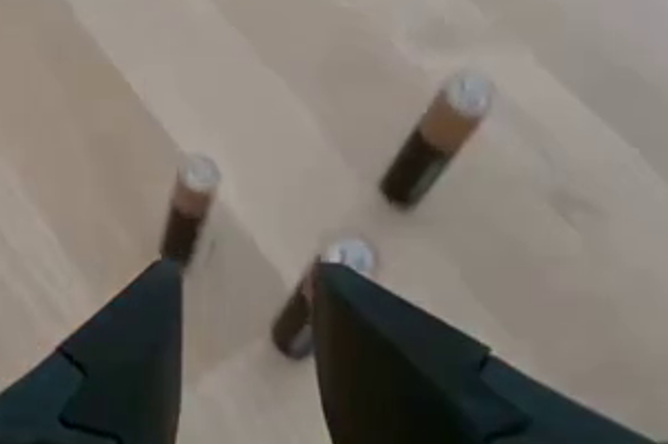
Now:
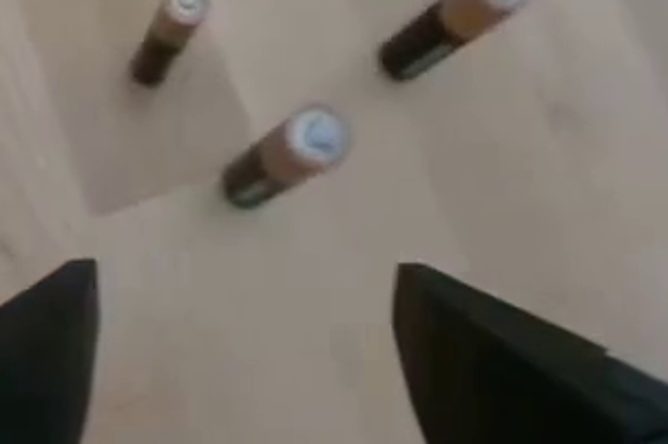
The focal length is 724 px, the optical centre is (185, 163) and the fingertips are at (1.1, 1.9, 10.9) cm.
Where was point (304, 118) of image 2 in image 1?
[334, 247]
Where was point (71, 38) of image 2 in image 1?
[99, 237]
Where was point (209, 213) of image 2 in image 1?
[268, 370]
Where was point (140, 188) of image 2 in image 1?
[199, 361]
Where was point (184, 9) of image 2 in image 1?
[198, 182]
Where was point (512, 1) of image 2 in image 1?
[480, 105]
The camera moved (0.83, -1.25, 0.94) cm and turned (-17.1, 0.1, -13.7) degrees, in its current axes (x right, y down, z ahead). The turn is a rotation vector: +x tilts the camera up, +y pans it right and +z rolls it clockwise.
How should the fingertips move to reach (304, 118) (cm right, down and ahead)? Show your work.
Match in image 1: (334, 247)
Lens distortion: small
Corrected for the turn = (334, 247) rotated by (17.1, -0.1, 13.7) degrees = (335, 64)
Parallax in y = 64 - 118 = -54 px
Pixels from centre = 64 - 163 = -99 px
Depth = (focal length * move down - pixels from centre * move ahead) / parallax = (724 * (-1.25) - (-99) * 0.94) / (-54) = (-905 - (-93.06)) / (-54) = -811.94 / (-54) = 15.0 cm
Right of the camera = (x - centre x) * depth / focal length = (304 - 185) * 15.0 / 724 = 2.5 cm
Down from the camera = (y - centre y) * depth / focal length = (118 - 163) * 15.0 / 724 = -0.9 cm
From the fingertips = (right, down, depth) - fingertips = (2.5, -0.9, 15.0) - (1.1, 1.9, 10.9) = (1.4, -2.8, 4.1) cm
Between the fingers? no
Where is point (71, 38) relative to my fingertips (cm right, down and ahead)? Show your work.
Match in image 1: (99, 237)
Lens distortion: small
Corrected for the turn = (99, 237) rotated by (17.1, -0.1, 13.7) degrees = (107, -2)
Parallax in y = -2 - 38 = -40 px
Pixels from centre = -2 - 163 = -165 px
Depth = (focal length * move down - pixels from centre * move ahead) / parallax = (724 * (-1.25) - (-165) * 0.94) / (-40) = (-905 - (-155.1)) / (-40) = -749.9 / (-40) = 18.7 cm
Right of the camera = (x - centre x) * depth / focal length = (71 - 185) * 18.7 / 724 = -2.9 cm
Down from the camera = (y - centre y) * depth / focal length = (38 - 163) * 18.7 / 724 = -3.2 cm
From the fingertips = (right, down, depth) - fingertips = (-2.9, -3.2, 18.7) - (1.1, 1.9, 10.9) = (-4.0, -5.1, 7.8) cm
Between the fingers? no
